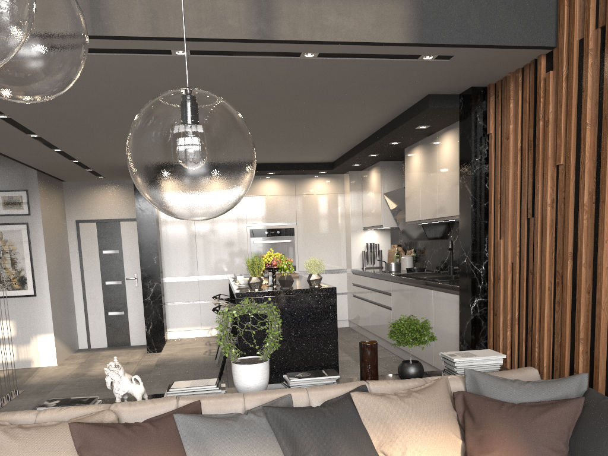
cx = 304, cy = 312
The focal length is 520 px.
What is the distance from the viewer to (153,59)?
3015mm

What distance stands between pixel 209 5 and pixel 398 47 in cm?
107

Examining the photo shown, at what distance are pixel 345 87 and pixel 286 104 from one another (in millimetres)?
582

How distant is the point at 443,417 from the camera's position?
2.48m

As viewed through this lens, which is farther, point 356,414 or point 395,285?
point 395,285

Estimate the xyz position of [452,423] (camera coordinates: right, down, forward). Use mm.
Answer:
(712, 534, 2498)

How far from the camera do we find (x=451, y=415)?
2528 mm

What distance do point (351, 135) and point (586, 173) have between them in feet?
9.66

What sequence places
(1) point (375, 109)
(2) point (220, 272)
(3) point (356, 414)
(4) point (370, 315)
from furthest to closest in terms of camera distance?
(2) point (220, 272), (4) point (370, 315), (1) point (375, 109), (3) point (356, 414)

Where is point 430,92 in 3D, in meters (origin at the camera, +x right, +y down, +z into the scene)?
(0.96, -1.67, 3.95)

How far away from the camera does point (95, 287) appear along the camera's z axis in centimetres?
831

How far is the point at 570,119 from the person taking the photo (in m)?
2.98

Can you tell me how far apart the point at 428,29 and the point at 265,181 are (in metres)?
4.77

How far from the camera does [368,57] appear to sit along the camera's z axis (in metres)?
3.15

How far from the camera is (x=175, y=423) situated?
93.1 inches

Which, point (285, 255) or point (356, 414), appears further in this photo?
point (285, 255)

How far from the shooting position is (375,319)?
6.60m

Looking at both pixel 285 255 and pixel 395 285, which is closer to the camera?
pixel 395 285

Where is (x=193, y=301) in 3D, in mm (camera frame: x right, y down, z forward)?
(-1603, -164, 7564)

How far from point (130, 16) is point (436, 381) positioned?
246 centimetres

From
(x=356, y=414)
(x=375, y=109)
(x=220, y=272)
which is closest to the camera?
(x=356, y=414)

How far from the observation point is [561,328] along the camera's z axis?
3209 mm

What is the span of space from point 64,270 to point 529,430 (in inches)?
288
